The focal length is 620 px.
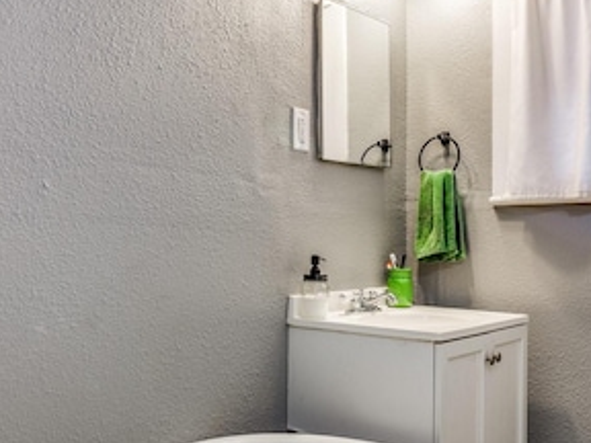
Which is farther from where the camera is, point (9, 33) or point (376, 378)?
point (376, 378)

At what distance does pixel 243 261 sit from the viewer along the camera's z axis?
1.83 metres

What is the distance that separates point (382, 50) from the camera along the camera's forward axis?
2.36 metres

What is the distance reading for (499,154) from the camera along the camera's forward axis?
2.20 meters

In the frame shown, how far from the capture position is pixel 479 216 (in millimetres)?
2258

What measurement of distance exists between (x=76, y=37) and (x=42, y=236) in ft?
1.55

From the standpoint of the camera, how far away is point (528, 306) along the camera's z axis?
6.99 ft

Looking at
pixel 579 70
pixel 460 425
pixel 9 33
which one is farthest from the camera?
pixel 579 70

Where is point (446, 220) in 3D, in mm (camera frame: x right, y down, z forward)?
(534, 2, 2228)

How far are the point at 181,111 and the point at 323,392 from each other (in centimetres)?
91

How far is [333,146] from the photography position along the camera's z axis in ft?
7.04

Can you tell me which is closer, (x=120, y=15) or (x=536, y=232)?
(x=120, y=15)

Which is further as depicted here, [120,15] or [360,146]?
[360,146]

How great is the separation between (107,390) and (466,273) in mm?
1362

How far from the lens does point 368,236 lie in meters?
2.29

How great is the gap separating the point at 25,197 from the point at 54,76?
0.29 meters

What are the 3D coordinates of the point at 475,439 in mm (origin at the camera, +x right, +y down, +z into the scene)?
(515, 630, 1745)

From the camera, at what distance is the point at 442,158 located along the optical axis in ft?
7.79

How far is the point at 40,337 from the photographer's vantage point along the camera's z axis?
1.36m

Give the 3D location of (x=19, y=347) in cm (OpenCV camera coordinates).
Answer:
(-60, 28, 133)

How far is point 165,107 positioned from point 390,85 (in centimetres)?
105

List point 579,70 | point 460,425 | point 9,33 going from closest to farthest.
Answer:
1. point 9,33
2. point 460,425
3. point 579,70

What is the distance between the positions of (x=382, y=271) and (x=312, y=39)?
862mm
